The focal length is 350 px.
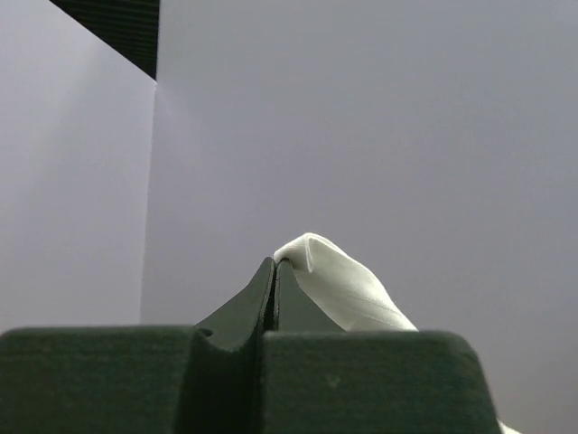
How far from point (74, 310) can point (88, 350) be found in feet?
2.116

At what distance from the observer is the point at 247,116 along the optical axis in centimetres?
68.7

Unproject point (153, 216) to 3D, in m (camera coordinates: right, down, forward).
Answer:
(-0.288, -0.010, 0.740)

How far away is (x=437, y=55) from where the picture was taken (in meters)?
0.628

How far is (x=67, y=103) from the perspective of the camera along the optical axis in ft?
1.619

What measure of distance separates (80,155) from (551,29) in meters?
0.805

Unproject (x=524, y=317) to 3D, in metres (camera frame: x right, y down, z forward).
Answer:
(0.476, 0.197, 0.715)

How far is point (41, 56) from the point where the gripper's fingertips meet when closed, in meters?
0.481

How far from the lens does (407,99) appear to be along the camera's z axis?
649mm

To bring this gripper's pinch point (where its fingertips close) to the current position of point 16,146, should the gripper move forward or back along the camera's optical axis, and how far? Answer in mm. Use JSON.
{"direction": "forward", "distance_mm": 278}

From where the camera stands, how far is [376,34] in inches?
24.96

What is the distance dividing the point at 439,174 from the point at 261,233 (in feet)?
1.205

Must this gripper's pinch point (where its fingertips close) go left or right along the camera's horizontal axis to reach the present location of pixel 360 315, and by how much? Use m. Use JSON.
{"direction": "right", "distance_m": 0.039}

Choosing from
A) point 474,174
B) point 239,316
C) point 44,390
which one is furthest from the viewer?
point 474,174

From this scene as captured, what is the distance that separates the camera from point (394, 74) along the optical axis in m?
0.643

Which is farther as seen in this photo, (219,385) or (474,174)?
(474,174)

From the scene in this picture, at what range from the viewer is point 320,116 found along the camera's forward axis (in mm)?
674

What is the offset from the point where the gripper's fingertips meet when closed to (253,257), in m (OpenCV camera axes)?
(-0.073, 0.056, 0.592)

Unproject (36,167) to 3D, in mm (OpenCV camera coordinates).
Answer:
(-335, -70, 460)

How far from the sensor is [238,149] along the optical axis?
70.1cm

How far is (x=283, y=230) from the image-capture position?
0.726m

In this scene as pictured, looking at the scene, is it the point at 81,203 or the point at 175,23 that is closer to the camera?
the point at 81,203

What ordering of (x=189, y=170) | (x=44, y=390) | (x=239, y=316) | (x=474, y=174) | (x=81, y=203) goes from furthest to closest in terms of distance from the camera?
(x=189, y=170) > (x=474, y=174) > (x=81, y=203) > (x=239, y=316) > (x=44, y=390)

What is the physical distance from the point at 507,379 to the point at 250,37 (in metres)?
0.869

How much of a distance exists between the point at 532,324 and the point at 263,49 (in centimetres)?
76.6

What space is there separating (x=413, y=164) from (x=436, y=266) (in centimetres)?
21.3

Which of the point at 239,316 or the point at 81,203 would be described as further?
the point at 81,203
